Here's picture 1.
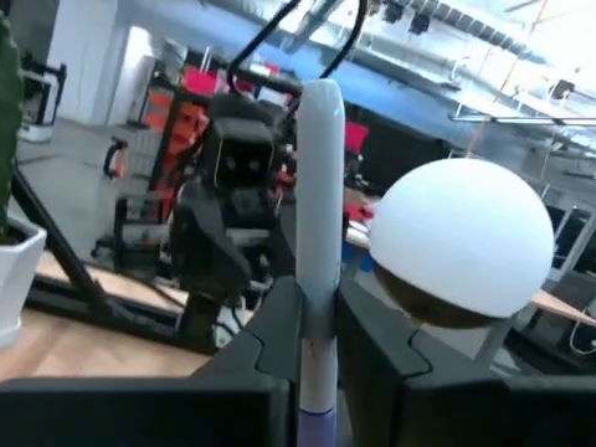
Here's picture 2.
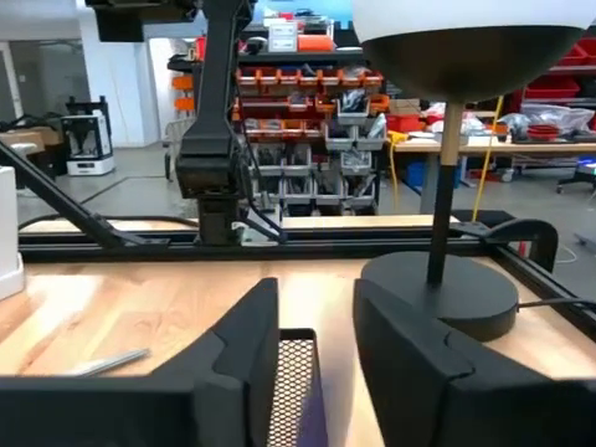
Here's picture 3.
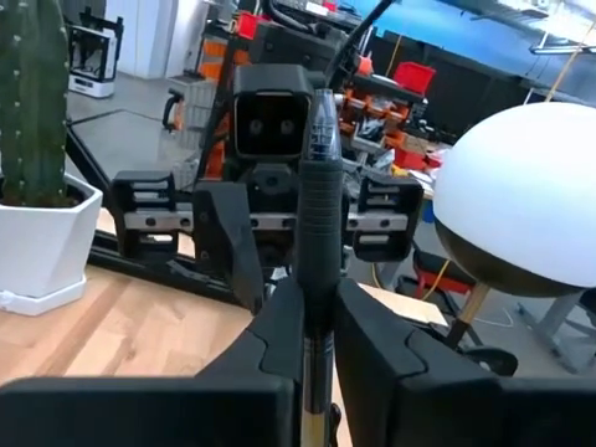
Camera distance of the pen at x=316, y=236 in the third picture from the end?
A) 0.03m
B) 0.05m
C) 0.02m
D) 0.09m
D
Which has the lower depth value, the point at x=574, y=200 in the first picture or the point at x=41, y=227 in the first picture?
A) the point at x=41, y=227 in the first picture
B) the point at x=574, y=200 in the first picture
A
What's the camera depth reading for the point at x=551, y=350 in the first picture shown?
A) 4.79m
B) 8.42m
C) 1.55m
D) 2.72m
D
